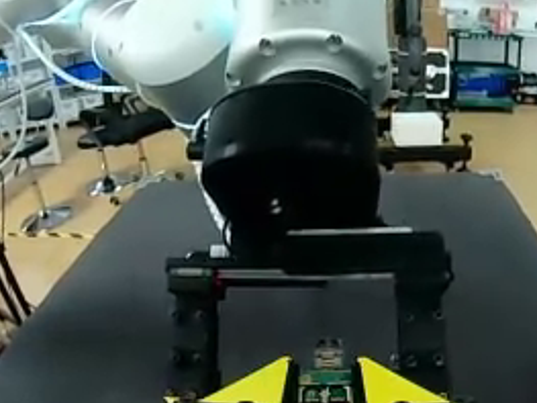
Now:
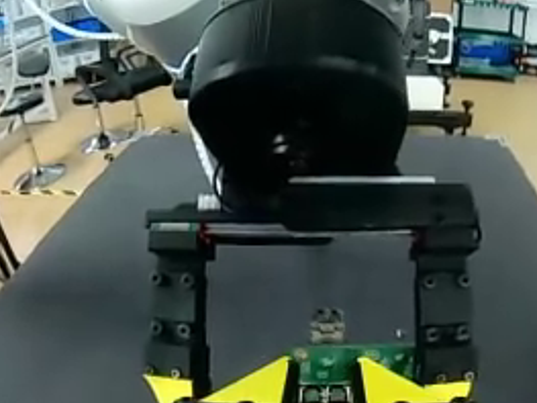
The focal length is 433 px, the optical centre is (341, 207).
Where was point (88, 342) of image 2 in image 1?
[107, 378]
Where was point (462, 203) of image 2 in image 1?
[435, 249]
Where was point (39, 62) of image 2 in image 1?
[43, 105]
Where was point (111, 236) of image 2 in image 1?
[122, 278]
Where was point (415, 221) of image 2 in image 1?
[395, 266]
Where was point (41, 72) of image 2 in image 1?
[46, 115]
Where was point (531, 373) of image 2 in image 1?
[528, 394]
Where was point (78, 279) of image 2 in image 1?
[95, 319]
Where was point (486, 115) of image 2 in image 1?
[486, 147]
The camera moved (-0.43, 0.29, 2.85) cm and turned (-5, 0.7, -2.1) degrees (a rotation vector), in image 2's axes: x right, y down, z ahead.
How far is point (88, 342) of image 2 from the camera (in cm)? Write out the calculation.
Match in image 1: (107, 378)
Lens distortion: too large to triangulate
Depth by eye ≈ 35.5 cm
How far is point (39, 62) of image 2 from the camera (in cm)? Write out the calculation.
Match in image 1: (43, 105)
Lens distortion: too large to triangulate
Depth by eye ≈ 210.8 cm
